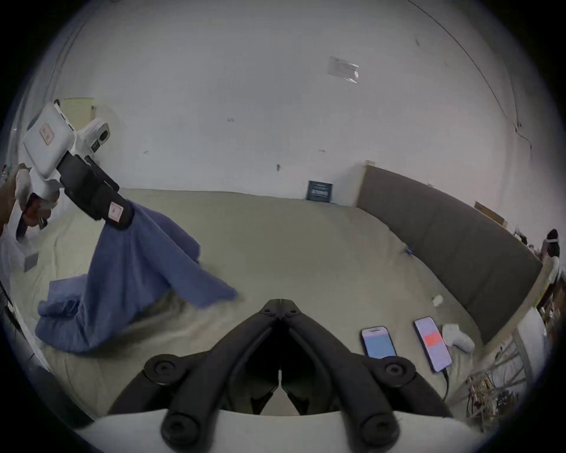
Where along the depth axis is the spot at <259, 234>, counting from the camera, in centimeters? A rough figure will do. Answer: Estimated at 60 cm.
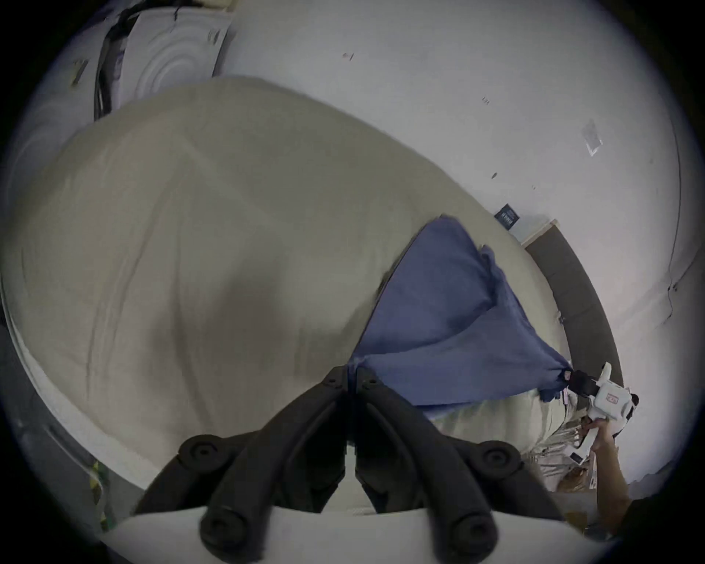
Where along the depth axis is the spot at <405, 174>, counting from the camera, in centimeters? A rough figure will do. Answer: Estimated at 51 cm.
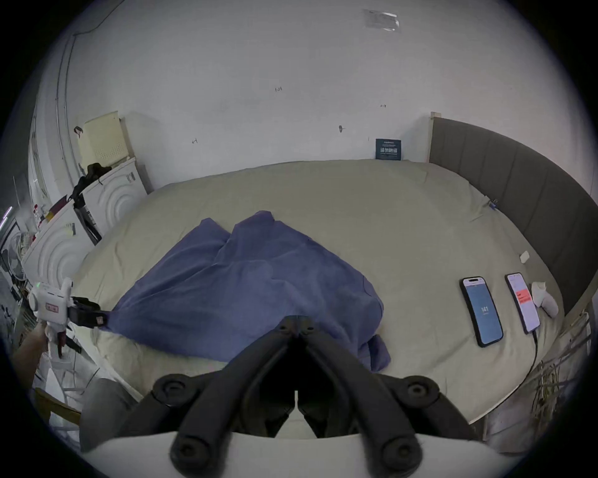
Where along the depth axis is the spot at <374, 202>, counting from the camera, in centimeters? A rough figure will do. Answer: Estimated at 52 cm.
